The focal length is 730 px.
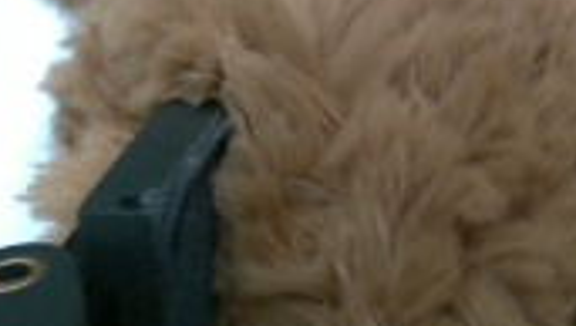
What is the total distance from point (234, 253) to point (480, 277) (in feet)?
0.086

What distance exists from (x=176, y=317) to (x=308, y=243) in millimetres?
15

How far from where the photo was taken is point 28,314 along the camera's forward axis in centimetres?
6.4

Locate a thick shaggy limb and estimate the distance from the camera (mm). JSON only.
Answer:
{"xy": [469, 183], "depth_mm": 77}

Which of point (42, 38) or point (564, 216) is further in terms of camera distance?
point (42, 38)

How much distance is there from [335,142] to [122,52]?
0.033 m

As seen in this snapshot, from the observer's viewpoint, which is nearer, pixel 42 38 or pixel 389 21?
pixel 389 21

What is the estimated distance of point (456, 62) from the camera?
0.082 metres

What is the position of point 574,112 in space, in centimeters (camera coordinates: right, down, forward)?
(3.2, -0.6, 7.9)

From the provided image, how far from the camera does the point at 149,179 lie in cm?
7.5

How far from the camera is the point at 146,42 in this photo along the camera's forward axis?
0.096 metres

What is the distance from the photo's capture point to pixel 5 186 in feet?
0.748

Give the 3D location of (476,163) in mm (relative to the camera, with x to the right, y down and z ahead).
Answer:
(21, 0, 78)

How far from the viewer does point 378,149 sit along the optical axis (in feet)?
0.262

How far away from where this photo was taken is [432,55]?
8.3 cm

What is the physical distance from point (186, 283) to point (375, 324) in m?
0.019

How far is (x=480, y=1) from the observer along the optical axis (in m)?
0.085
